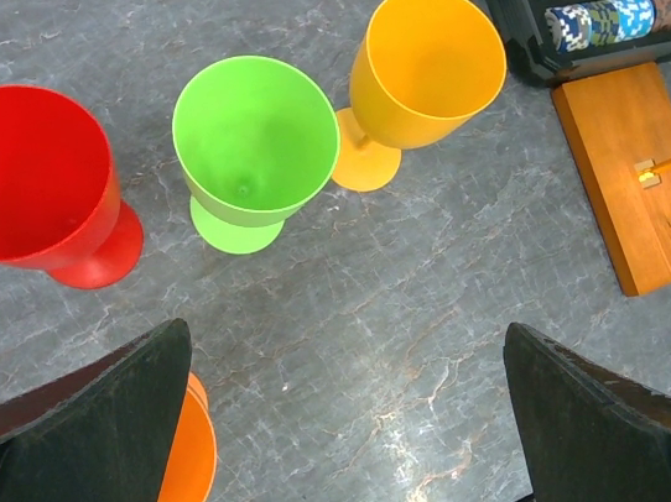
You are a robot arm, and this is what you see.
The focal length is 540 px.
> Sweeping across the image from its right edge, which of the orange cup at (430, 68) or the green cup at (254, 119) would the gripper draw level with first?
The orange cup
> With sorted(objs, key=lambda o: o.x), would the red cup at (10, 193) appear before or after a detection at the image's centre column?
Before
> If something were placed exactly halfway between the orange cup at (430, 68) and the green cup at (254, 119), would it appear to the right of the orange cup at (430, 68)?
No
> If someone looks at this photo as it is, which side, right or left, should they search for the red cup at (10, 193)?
Left
